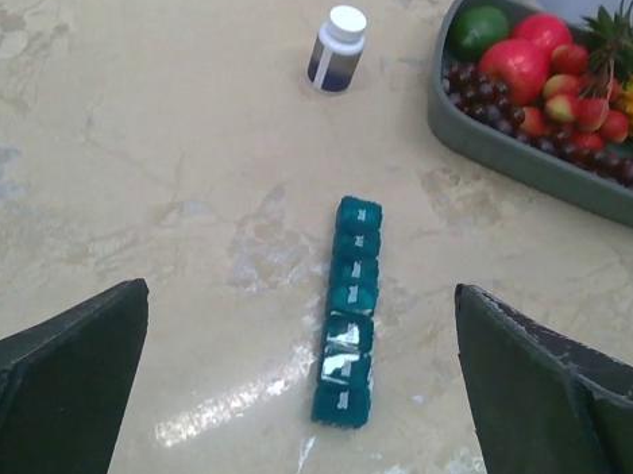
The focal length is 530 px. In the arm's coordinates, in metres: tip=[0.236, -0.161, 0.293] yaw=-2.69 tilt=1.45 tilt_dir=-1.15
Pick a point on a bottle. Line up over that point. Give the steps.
Bottle: at (339, 45)
Going straight down, the gripper lands at: (229, 457)
Offset right in the image ≈ 0.068 m
Offset up in the image ≈ 0.372 m
Image right, in the arm's axes = (cos(yaw), sin(yaw)) = (cos(-2.69), sin(-2.69)) = (-0.900, -0.436)
Image up, in the arm's axes = (-sin(yaw), cos(yaw)) = (0.436, -0.900)
Move = offset right * image right + offset up * image up = 0.068 * (-0.900, -0.436) + 0.372 * (0.436, -0.900) = (0.101, -0.364) m
New position = tip + move = (0.236, -0.161) + (0.101, -0.364) = (0.337, -0.525) m
Length of the move = sqrt(0.101^2 + (-0.364)^2) = 0.378 m
Lined up before the move (within 0.02 m)? 0.378 >= 0.02, so no
